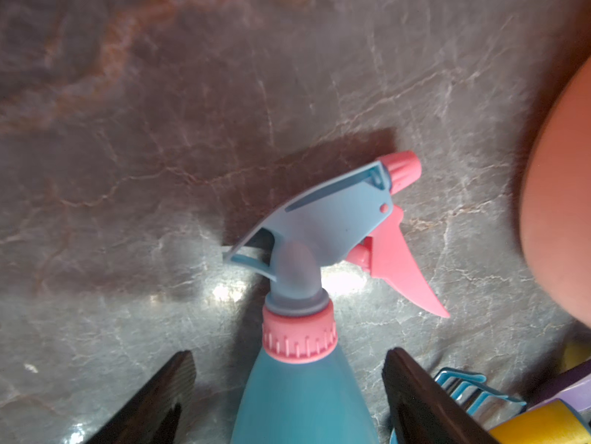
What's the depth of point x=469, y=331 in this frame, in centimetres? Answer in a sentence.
The camera is 17.2 cm from point x=469, y=331.
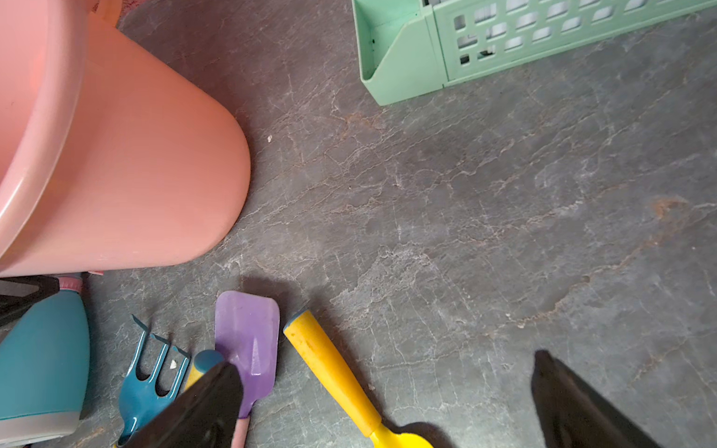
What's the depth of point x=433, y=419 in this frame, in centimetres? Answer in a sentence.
The camera is 24.7 cm from point x=433, y=419.
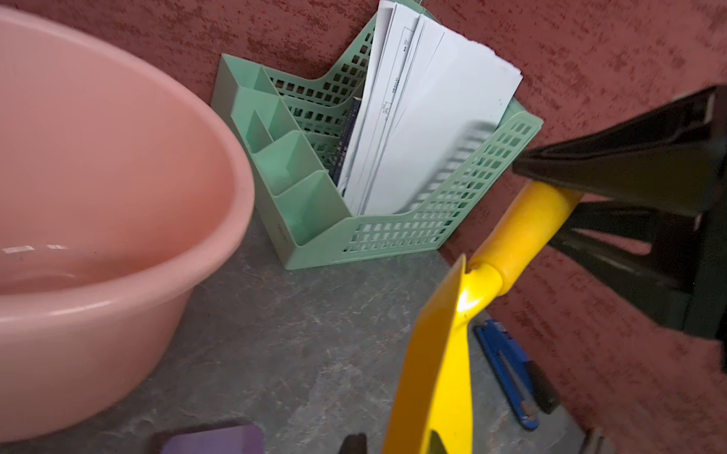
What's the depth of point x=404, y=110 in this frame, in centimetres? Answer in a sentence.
The camera is 44.7 cm from point x=404, y=110.
